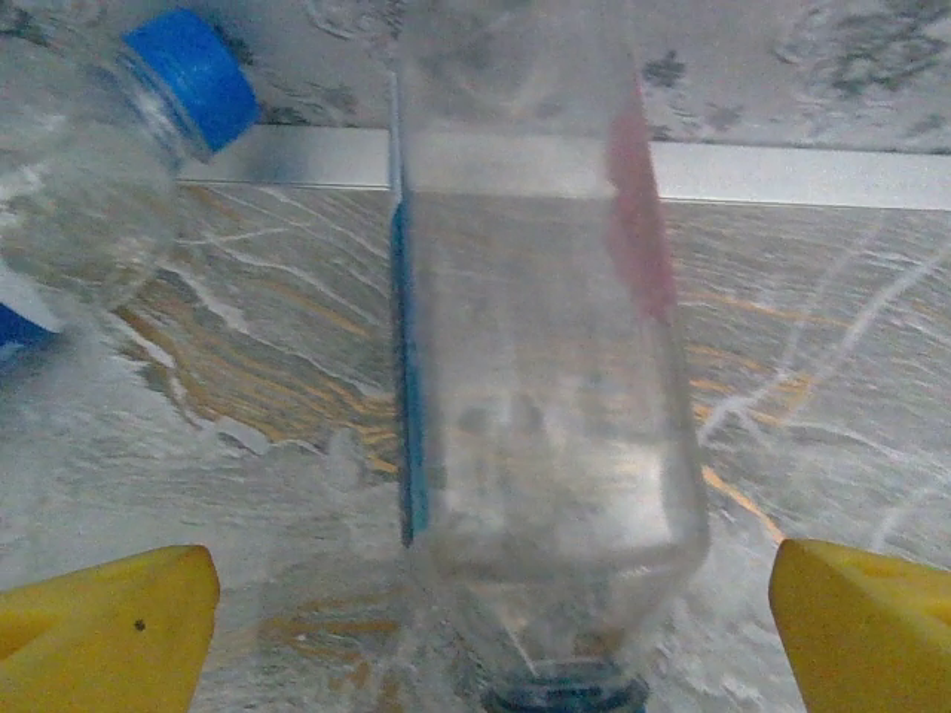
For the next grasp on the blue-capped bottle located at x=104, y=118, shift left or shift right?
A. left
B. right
A
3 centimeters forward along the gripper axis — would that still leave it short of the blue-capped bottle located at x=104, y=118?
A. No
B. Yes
B
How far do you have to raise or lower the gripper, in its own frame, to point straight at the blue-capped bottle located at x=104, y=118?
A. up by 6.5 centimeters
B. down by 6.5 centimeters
A
